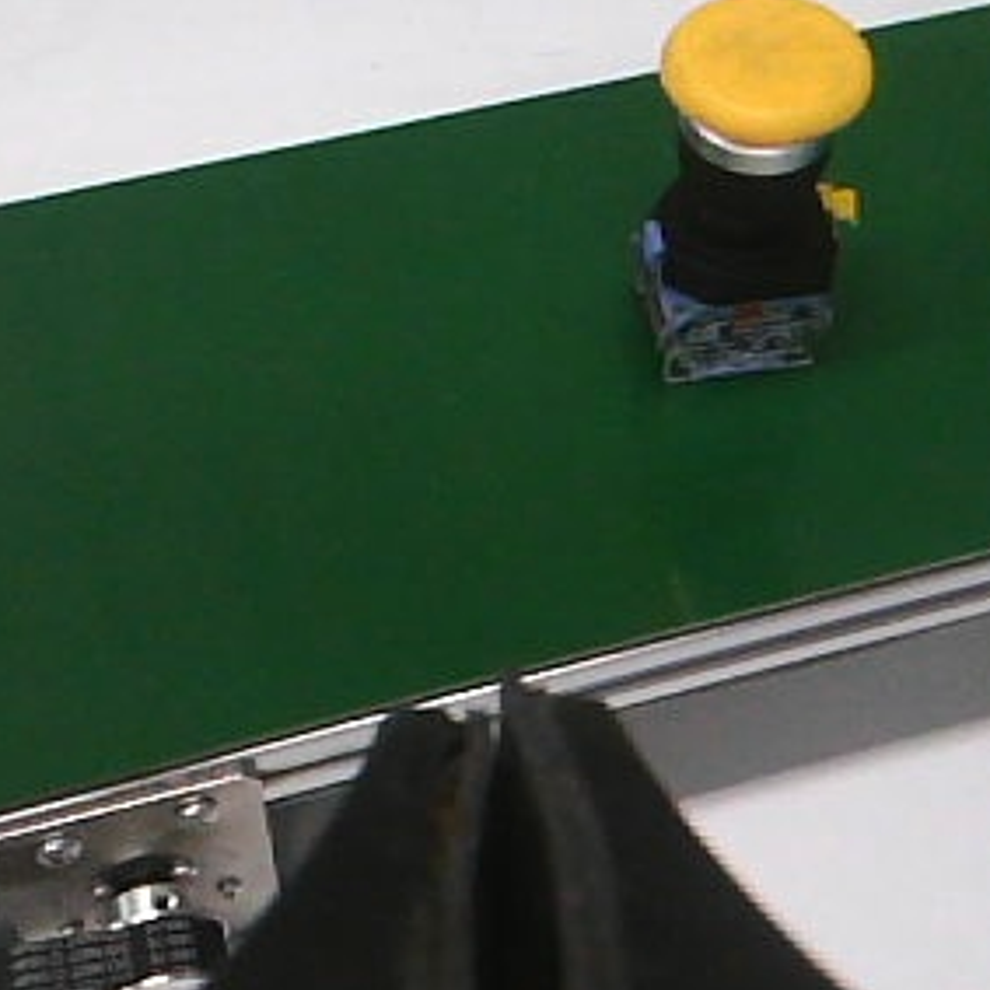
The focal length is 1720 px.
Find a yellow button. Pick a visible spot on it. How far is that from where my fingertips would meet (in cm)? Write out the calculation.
Where the fingertips would meet: at (478, 920), depth ≈ 11.6 cm
Yellow button: at (767, 64), depth ≈ 30.4 cm
Ahead = object depth - fingertip depth = 30.4 - 11.6 = 18.8 cm
Right of the fingertips ≈ 5.0 cm
Down from the fingertips ≈ -9.7 cm
Straight-line distance = √(ahead² + right² + down²) = √(18.8² + 5.0² + (-9.7)²) = 21.7 cm
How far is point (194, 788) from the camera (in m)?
0.306
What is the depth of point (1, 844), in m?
0.301
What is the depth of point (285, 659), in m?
0.320
